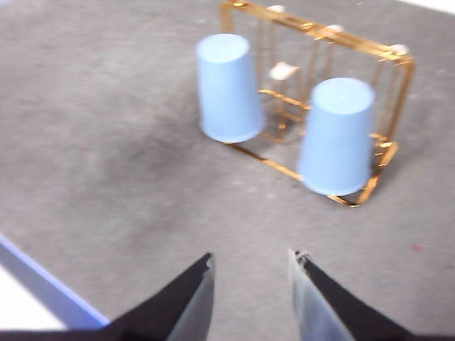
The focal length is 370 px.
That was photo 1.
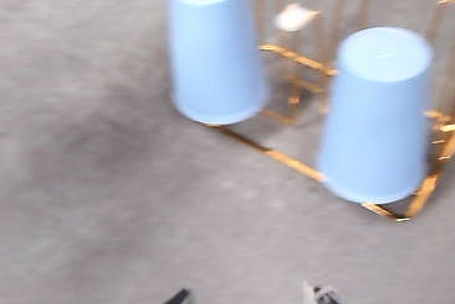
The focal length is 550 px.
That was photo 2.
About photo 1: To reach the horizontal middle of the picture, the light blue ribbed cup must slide left.
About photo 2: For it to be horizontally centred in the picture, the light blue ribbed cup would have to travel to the left.
